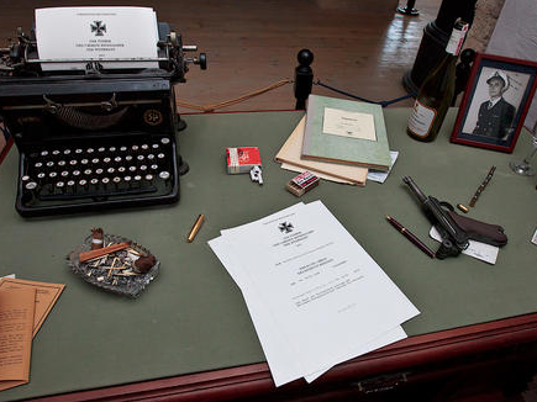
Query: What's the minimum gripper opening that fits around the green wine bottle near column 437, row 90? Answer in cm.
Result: 7.5
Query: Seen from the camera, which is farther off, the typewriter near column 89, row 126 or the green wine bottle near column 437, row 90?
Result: green wine bottle
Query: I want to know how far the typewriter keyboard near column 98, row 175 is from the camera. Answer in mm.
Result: 753
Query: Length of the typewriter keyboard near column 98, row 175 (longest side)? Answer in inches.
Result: 10.7
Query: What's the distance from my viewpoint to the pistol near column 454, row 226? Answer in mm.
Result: 751
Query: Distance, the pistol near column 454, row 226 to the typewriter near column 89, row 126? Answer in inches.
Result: 25.6
